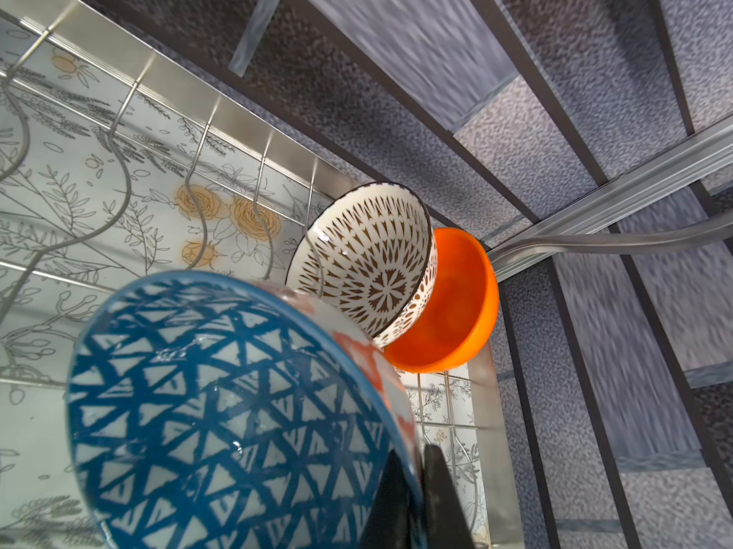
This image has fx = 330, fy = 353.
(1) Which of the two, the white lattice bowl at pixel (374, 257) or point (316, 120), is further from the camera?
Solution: point (316, 120)
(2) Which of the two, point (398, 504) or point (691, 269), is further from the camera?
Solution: point (691, 269)
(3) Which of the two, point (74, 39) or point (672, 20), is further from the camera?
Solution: point (672, 20)
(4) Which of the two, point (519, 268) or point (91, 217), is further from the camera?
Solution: point (519, 268)
